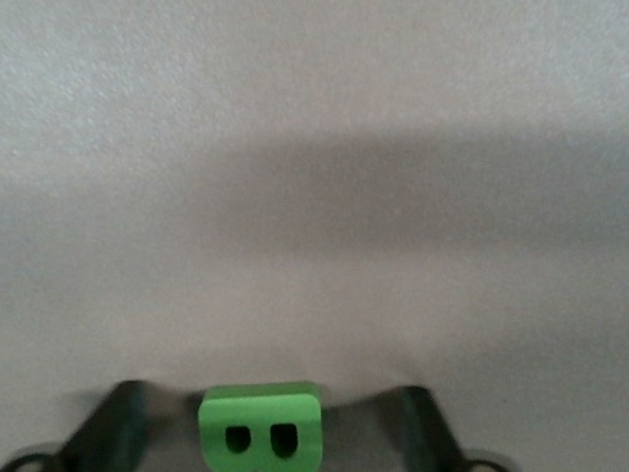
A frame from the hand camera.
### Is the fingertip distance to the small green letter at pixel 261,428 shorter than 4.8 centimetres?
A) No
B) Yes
B

